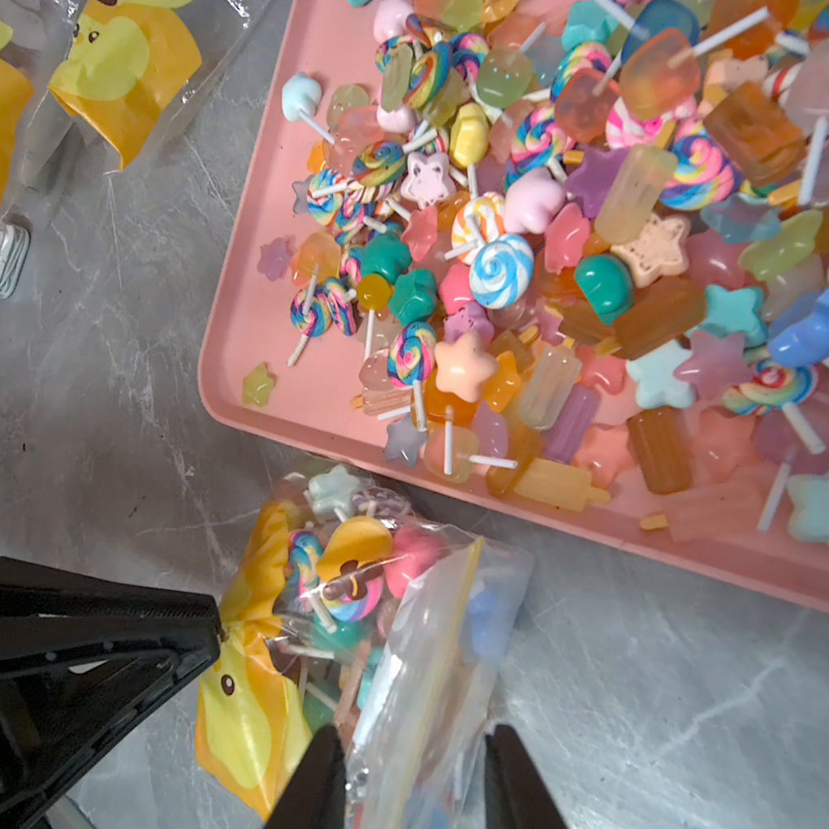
<question>Side offset from my fingertips to the bag @ (334, 576)? (in inches)</question>
<answer>1 inch to the left</answer>
<question>Robot self-check: advance 1.8 inches in gripper direction; still short of the bag @ (334, 576)? (Y/N)</question>
<answer>Y</answer>
